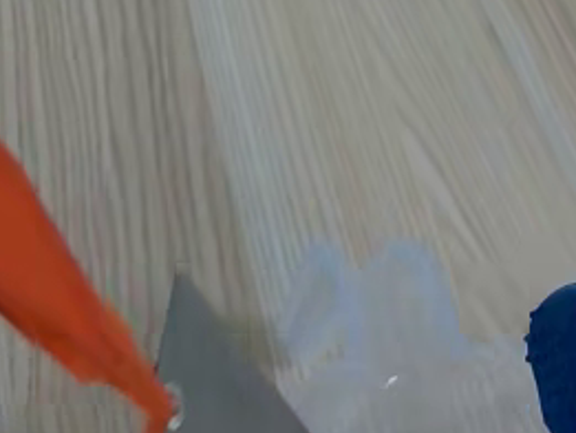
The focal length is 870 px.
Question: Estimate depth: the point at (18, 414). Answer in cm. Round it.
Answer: 25

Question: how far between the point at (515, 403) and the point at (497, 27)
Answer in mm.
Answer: 191

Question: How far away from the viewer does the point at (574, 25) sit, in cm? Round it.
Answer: 42

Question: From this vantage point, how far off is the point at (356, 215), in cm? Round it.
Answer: 32

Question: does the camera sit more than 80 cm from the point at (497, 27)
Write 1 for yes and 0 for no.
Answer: 0

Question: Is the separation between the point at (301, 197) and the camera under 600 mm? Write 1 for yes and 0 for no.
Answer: 1

